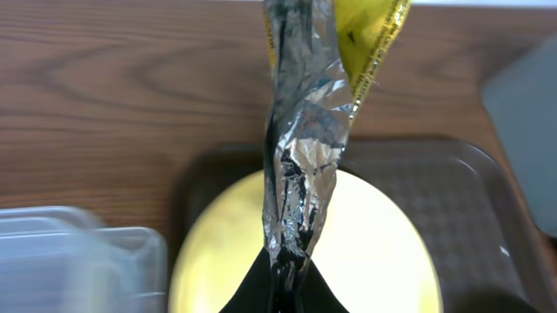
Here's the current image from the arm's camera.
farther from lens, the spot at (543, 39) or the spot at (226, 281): spot at (543, 39)
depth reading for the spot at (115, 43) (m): 0.273
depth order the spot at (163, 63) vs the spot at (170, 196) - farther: spot at (163, 63)
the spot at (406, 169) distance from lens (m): 0.264
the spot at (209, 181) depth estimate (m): 0.234
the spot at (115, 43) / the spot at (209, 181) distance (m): 0.171
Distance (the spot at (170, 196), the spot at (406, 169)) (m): 0.210
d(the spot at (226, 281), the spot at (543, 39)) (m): 0.480
